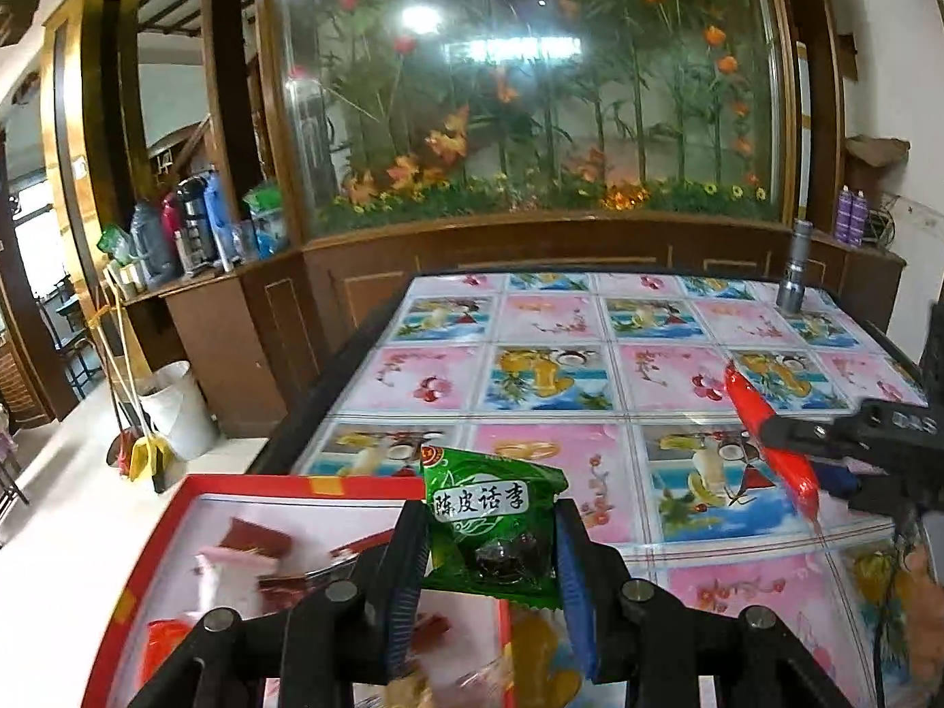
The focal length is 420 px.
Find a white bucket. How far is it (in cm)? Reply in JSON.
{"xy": [174, 403], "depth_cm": 141.4}
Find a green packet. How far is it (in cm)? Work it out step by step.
Location: (492, 508)
Edges: (486, 595), (495, 456)
Size in the image = sqrt((495 - 486)^2 + (595 - 456)^2) = 139 px
Real size: about 3.9 cm
Distance = focal length * real size / size in the image = 420 * 3.9 / 139 = 11.8 cm
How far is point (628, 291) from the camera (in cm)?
60.5
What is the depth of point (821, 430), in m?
0.165
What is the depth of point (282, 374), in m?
1.470
